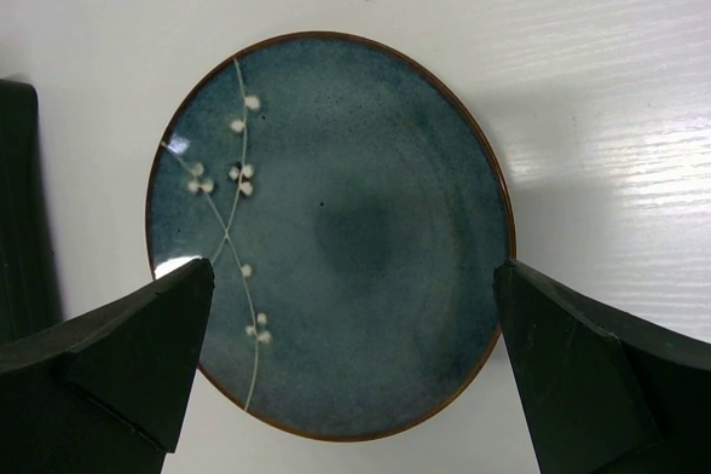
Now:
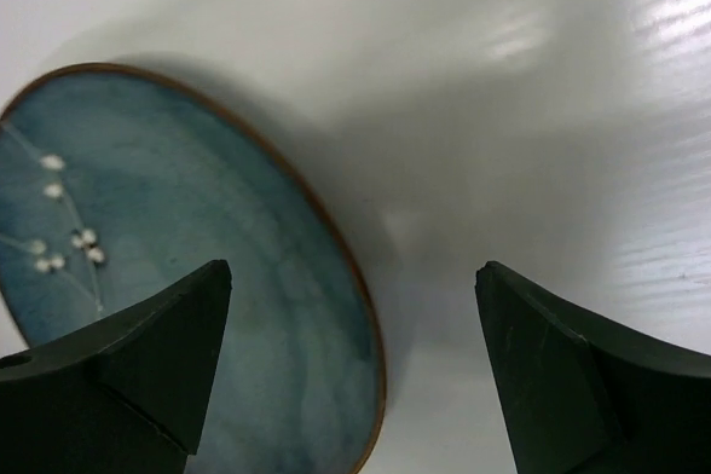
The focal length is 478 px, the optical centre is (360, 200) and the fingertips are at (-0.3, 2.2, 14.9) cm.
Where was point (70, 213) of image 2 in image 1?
[242, 147]
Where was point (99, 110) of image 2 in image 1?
[324, 70]
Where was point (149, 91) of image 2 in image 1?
[382, 63]
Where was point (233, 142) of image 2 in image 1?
[440, 113]
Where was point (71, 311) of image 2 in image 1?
[199, 232]
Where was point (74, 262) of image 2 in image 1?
[221, 191]
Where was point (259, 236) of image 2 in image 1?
[417, 193]
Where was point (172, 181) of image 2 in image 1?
[354, 138]
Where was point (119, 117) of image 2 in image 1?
[337, 78]
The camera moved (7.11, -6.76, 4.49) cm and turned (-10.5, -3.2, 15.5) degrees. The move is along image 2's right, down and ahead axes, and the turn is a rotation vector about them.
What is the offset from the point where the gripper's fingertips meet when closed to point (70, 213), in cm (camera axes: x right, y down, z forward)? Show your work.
In image 1: (242, 147)
Lens distortion: small
Corrected for the turn = (242, 147) rotated by (10.5, 3.2, -15.5) degrees = (245, 89)
Shift in x = 245 - 70 = 175 px
Pixels from centre = 245 - 360 = -115 px
Depth = (focal length * move right - pixels from centre * move ahead) / shift = (478 * 7.11 - (-115) * 4.49) / 175 = (3398.58 - (-516.35)) / 175 = 3914.93 / 175 = 22.4 cm
Right of the camera: about -13.8 cm
Down from the camera: about 0.6 cm
Offset = (right, down, depth) - fingertips = (-13.8, 0.6, 22.4) - (-0.3, 2.2, 14.9) = (-13.5, -1.6, 7.5) cm
Between the fingers? no
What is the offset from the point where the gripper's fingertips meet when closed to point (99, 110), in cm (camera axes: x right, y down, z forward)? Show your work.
In image 1: (324, 70)
Lens distortion: small
Corrected for the turn = (324, 70) rotated by (10.5, 3.2, -15.5) degrees = (301, -16)
Shift in x = 301 - 99 = 202 px
Pixels from centre = 301 - 360 = -59 px
Depth = (focal length * move right - pixels from centre * move ahead) / shift = (478 * 7.11 - (-59) * 4.49) / 202 = (3398.58 - (-264.91)) / 202 = 3663.49 / 202 = 18.1 cm
Right of the camera = (x - centre x) * depth / focal length = (99 - 360) * 18.1 / 478 = -9.9 cm
Down from the camera = (y - centre y) * depth / focal length = (110 - 200) * 18.1 / 478 = -3.4 cm
Offset = (right, down, depth) - fingertips = (-9.9, -3.4, 18.1) - (-0.3, 2.2, 14.9) = (-9.6, -5.6, 3.2) cm
Between the fingers? no
